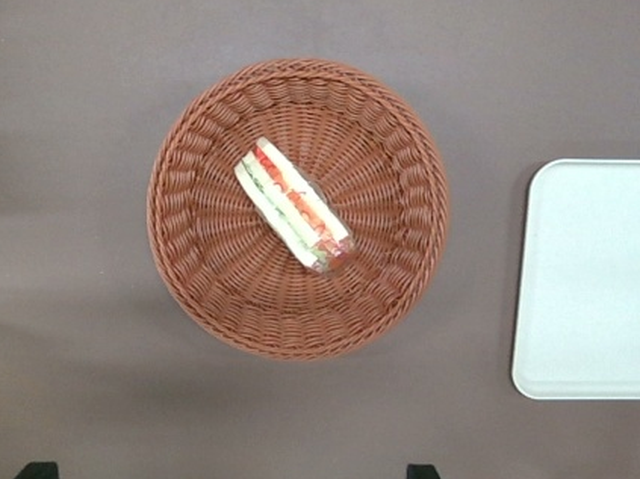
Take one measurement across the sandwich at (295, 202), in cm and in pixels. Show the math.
Real span ≈ 5.2 cm
Opposite edges: (269, 224), (314, 187)
Apparent span = √((314 - 269)² + (224 - 187)²) = 58 px
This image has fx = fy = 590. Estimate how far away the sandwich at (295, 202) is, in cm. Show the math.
Distance = focal length × real span / apparent span = 590 × 5.2 / 58 = 52.9 cm
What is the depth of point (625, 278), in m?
0.638
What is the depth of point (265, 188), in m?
0.555
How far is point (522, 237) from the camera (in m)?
0.631
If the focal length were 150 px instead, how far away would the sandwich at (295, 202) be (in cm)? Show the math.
Distance = focal length × real span / apparent span = 150 × 5.2 / 58 = 13.4 cm
